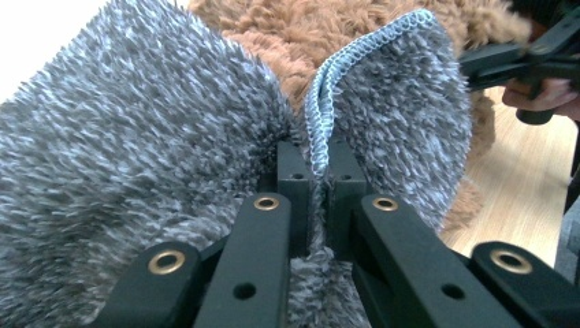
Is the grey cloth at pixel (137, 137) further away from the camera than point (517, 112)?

no

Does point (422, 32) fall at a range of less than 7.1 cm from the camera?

no

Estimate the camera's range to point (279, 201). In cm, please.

around 7.5 cm

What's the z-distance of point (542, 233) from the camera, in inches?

around 9.9 in

